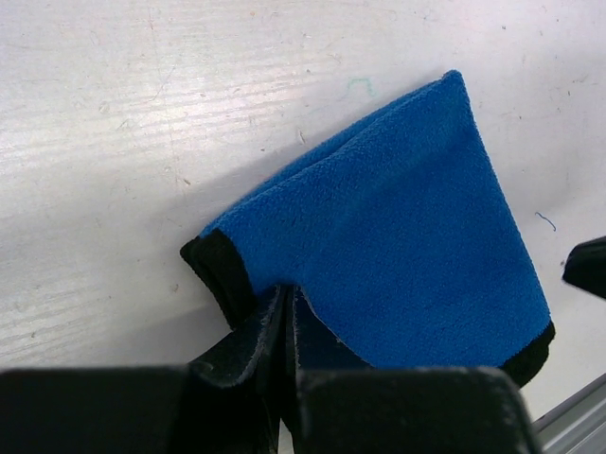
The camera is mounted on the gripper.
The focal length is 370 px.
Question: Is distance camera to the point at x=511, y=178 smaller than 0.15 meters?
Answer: No

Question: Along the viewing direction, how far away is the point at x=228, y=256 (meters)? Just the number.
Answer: 0.13

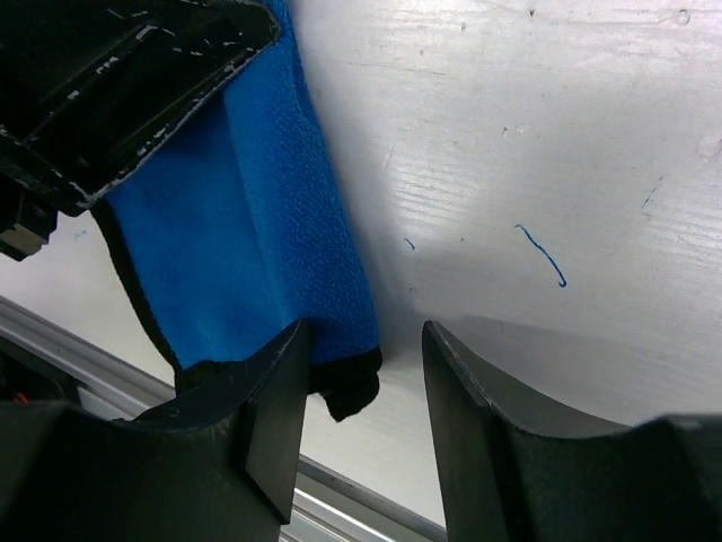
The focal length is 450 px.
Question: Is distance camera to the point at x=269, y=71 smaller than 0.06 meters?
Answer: No

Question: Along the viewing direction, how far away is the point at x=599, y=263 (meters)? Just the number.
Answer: 0.13

